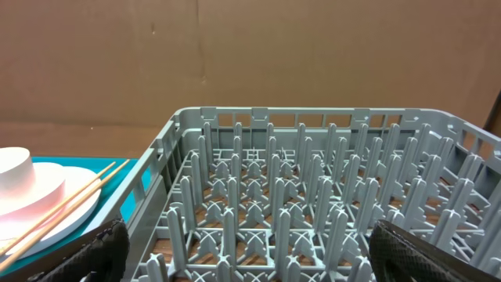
**Moving the round pale pink plate seen at (77, 175) the greatest distance sideways to touch a side border, which border, right or left, would it touch?**
right

**Is less or more of the round pale pink plate seen at (77, 175) found on the photo's right half than on its left half?**
less

